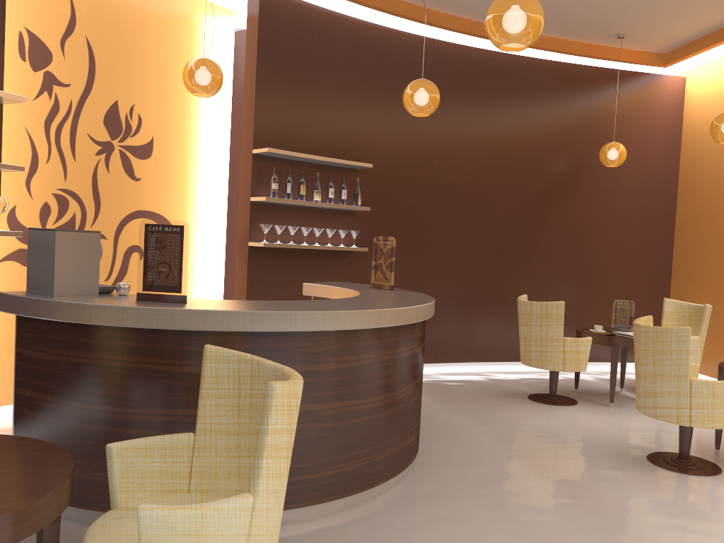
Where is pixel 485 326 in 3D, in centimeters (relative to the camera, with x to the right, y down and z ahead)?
(149, 66, 756)

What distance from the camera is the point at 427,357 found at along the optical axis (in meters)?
7.28

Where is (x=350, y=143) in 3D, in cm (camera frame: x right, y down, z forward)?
(-12, -135, 660)

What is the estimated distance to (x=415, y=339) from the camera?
12.6 feet

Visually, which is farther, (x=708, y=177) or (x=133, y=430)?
(x=708, y=177)

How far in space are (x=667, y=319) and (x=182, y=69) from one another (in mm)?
5860

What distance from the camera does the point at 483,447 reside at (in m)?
4.61

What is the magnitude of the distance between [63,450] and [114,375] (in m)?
0.85

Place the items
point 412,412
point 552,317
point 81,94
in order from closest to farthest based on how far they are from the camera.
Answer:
point 412,412 → point 81,94 → point 552,317

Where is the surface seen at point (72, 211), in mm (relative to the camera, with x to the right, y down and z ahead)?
(-2473, -516, 5356)

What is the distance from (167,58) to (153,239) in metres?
3.47

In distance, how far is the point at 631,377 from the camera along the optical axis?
25.1 feet

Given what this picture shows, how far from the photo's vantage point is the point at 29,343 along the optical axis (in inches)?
124

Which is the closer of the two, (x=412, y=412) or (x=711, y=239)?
(x=412, y=412)

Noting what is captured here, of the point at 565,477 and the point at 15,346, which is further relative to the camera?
the point at 565,477

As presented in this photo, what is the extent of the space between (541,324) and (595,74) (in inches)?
145

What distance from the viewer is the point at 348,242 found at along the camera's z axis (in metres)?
6.67

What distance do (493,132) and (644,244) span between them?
2512 mm

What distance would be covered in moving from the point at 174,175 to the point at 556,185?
453 cm

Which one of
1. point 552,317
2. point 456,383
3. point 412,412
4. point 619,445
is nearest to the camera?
point 412,412

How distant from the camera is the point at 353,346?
10.9 ft

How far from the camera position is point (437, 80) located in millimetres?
7110

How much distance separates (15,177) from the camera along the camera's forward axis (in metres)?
4.98
